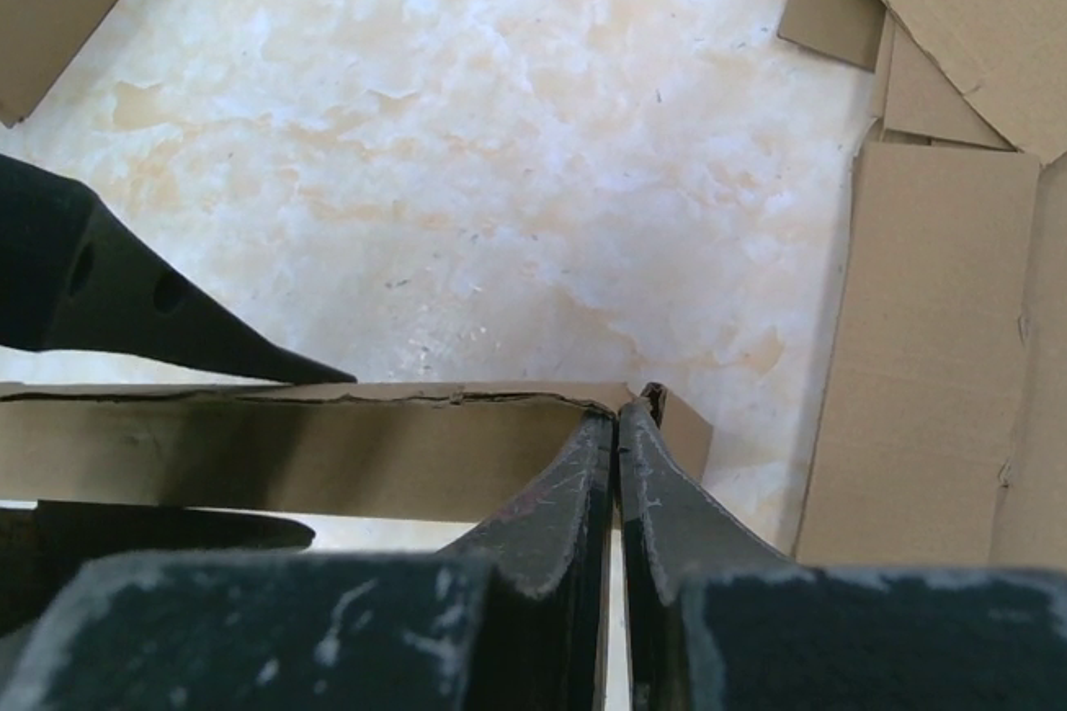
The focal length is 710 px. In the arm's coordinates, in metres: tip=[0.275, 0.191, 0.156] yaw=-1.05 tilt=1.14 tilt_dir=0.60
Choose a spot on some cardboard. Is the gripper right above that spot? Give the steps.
Cardboard: at (370, 450)
Spot straight below the gripper: (684, 467)
Offset right in the picture: about -0.060 m
Offset up in the picture: about -0.005 m (measured parallel to the ground, though from here the point appears above the landing spot)
Picture right, in the arm's axes = (cos(yaw), sin(yaw)) = (cos(-1.05), sin(-1.05)) = (0.498, -0.867)
Picture up, in the arm's axes = (-sin(yaw), cos(yaw)) = (0.867, 0.498)
Move = offset right * picture right + offset up * picture up = -0.060 * (0.498, -0.867) + (-0.005) * (0.867, 0.498) = (-0.034, 0.050) m
Target = tip + move = (0.275, 0.191) + (-0.034, 0.050) = (0.241, 0.241) m
Distance to move = sqrt((-0.034)^2 + 0.050^2) = 0.060 m
Lined up (within 0.02 m)? 0.060 >= 0.02, so no
